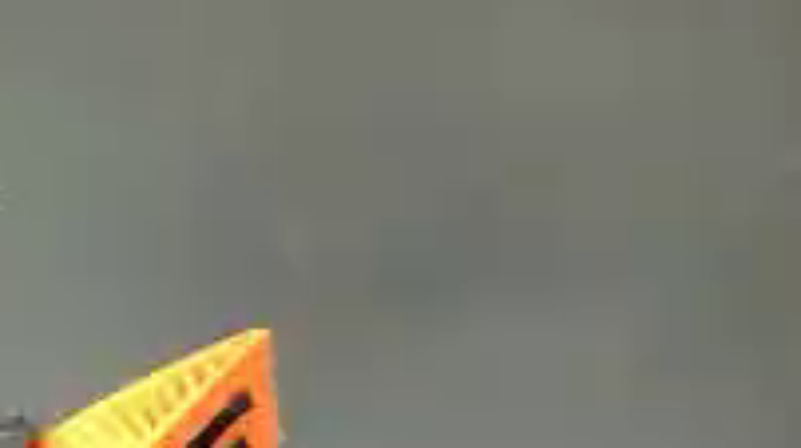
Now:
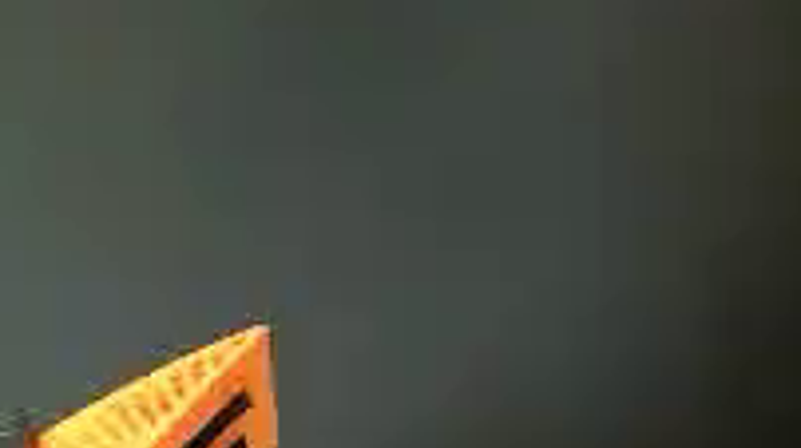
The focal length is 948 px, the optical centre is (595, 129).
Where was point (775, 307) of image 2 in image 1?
out of view
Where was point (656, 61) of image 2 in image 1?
out of view
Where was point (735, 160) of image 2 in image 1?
out of view
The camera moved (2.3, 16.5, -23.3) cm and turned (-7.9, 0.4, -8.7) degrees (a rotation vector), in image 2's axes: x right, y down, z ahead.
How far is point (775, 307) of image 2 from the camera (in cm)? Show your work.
Match in image 1: out of view, so can't triangulate
Depth by eye: about 82.1 cm
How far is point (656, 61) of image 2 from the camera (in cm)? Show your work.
Match in image 1: out of view, so can't triangulate
Depth by eye: about 64.1 cm
